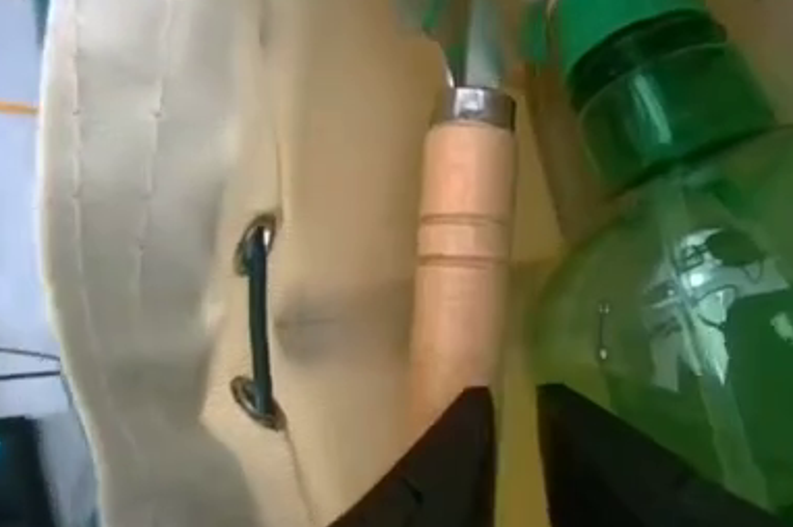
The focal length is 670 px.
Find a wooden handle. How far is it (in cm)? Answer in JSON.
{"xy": [468, 198], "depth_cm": 10.2}
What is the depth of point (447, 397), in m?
0.102
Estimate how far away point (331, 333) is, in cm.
11.5
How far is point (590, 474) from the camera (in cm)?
7.8
